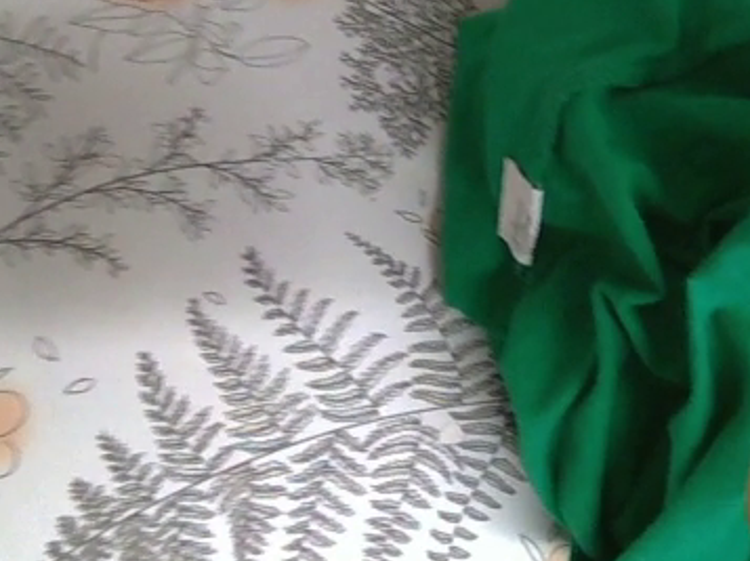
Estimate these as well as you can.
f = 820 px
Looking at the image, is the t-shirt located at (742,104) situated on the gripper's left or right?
Should be right.
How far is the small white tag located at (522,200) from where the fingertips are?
My estimate: 11.7 cm.
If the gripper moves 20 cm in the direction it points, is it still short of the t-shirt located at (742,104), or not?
no
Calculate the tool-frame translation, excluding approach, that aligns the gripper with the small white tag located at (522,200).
You'd move 4.5 cm right and 2.2 cm down.
